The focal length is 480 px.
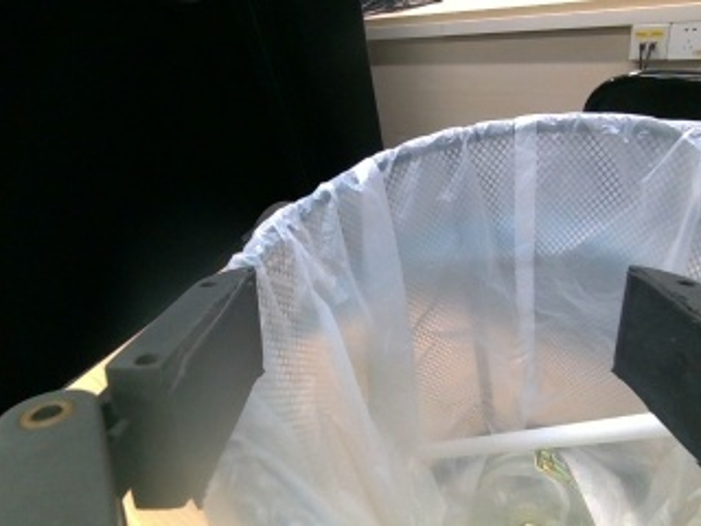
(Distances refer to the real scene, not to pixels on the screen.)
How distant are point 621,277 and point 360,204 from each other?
154 millimetres

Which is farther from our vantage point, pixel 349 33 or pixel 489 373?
pixel 349 33

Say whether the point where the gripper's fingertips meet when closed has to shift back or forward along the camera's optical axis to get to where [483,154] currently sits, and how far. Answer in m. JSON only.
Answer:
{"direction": "forward", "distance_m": 0.141}

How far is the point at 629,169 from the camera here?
224 millimetres

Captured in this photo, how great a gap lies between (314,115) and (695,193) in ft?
4.481

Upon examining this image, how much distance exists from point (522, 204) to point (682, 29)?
1.185 m

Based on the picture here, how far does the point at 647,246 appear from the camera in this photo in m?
0.237

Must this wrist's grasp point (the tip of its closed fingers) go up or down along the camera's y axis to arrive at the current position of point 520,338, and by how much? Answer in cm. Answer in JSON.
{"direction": "down", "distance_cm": 4.2}

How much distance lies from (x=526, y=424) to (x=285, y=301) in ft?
0.737

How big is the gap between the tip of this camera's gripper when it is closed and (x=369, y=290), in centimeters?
14.5

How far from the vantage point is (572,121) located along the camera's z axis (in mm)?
230

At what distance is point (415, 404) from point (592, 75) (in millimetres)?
1311

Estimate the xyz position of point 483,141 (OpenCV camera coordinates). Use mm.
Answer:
(71, -65, 249)

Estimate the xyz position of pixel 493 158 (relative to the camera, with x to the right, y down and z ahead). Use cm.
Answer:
(7.8, -5.6, 25.2)

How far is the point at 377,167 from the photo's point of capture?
245 mm

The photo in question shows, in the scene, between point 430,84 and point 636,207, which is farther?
point 430,84

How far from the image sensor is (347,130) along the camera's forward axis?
1.496 m

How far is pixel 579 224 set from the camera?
0.258 meters

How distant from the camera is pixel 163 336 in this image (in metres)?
0.078

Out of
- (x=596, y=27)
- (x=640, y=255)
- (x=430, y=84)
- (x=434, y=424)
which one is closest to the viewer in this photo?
(x=640, y=255)

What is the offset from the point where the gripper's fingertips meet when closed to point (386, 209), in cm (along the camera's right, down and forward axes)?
(0.0, -3.7, 14.0)

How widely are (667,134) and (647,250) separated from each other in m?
0.064

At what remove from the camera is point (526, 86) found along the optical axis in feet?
4.660

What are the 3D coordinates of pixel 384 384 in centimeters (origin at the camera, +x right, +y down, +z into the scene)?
(2.1, 7.4, 28.6)

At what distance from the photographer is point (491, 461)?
13.38 inches

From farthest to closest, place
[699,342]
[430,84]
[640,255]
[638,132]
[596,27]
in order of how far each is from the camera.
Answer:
[430,84] → [596,27] → [640,255] → [638,132] → [699,342]

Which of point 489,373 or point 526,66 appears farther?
point 526,66
